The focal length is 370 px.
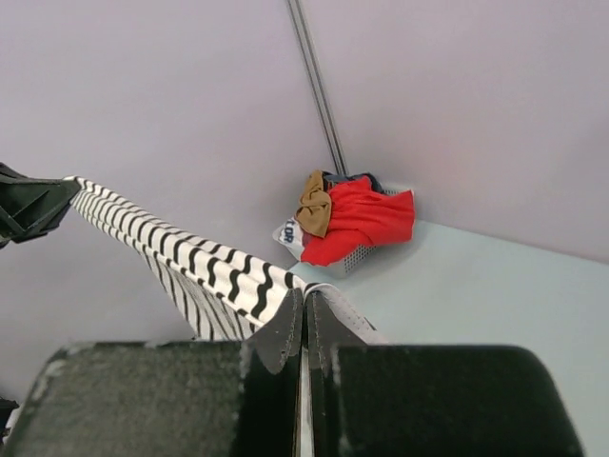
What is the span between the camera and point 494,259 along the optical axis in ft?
2.518

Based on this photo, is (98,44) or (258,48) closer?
(98,44)

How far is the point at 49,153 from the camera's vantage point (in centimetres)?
71.5

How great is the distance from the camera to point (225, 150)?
3.152 feet

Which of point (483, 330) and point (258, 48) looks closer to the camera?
point (483, 330)

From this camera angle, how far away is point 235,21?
2.933 feet

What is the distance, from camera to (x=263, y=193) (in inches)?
42.09

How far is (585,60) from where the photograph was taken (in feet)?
1.924

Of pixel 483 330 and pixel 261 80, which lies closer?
pixel 483 330

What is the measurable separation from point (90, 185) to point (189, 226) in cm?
51.9

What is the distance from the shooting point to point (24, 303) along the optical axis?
73.5cm

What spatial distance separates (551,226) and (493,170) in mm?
170

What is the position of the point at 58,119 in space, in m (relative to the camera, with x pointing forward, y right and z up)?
(0.712, -0.485, 0.216)

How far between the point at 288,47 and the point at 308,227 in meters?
0.501

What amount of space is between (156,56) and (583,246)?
0.991 metres

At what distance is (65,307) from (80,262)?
10.3 centimetres

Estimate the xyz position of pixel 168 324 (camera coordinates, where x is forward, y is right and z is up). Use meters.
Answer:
(0.955, -0.361, -0.239)

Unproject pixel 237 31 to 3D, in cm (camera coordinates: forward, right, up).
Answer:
(90.4, -17.5, 48.8)

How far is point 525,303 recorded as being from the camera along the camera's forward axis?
66.1cm

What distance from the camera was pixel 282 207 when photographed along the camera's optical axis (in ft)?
3.694

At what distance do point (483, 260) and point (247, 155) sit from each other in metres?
0.639
